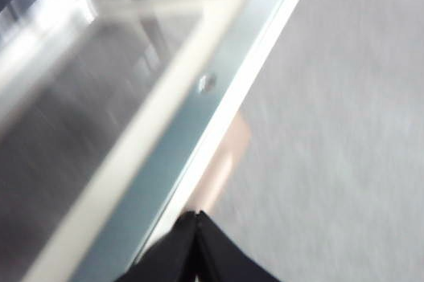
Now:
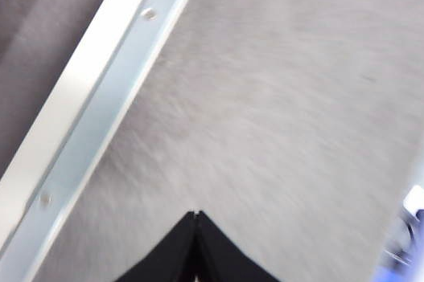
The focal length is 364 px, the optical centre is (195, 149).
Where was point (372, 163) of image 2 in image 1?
out of view
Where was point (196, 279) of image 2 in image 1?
on the gripper
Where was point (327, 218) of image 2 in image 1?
out of view
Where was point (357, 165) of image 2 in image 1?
out of view
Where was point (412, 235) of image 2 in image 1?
out of view
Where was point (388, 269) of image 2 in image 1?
out of view
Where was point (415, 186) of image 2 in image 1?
out of view
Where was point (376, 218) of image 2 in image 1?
out of view
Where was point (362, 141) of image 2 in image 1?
out of view
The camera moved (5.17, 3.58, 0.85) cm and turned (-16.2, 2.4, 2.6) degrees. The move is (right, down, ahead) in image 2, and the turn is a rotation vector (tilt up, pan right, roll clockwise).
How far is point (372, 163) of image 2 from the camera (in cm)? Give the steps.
Match in image 1: out of view, so can't triangulate
Depth by eye ≈ 27.7 cm
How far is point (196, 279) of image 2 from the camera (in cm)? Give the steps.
Match in image 1: it moves with the camera, so can't triangulate
Depth by eye ≈ 11.8 cm
